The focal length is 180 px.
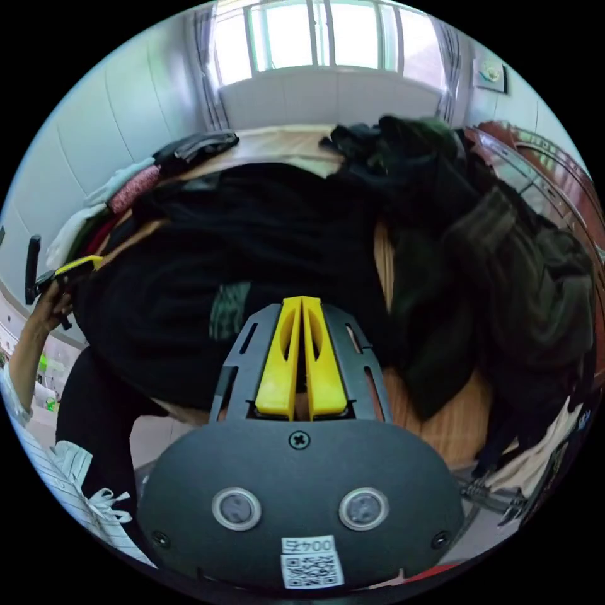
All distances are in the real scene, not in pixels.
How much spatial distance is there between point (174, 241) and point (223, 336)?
28.5 centimetres

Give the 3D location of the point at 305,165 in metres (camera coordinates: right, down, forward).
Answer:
(0.005, -0.518, 0.523)

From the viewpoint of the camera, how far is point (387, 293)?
0.275 meters

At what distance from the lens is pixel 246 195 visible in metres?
0.409

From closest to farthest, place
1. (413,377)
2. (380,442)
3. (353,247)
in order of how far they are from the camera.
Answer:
(380,442) < (413,377) < (353,247)

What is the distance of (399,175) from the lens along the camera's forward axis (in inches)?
13.73

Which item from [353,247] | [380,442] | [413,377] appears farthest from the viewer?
[353,247]

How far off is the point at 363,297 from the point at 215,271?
25.6 centimetres

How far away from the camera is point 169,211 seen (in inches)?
15.01

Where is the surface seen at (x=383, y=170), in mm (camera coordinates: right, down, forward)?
(240, -417, 409)

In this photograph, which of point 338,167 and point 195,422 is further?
point 338,167

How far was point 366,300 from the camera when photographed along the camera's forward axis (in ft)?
0.835

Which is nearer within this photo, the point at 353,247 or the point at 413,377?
the point at 413,377

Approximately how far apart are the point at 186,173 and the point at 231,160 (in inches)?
10.37

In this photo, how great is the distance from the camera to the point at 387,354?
0.721ft

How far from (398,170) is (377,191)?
0.136 metres

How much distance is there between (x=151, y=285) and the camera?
0.295 m

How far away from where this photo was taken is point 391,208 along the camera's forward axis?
13.44 inches

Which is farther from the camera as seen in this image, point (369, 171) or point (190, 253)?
point (369, 171)

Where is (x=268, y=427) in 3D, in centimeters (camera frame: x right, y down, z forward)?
(-1.1, 3.8, 4.7)

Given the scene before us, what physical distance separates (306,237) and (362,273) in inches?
4.69

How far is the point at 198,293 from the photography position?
27.4 centimetres

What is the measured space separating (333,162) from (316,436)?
76.6 cm
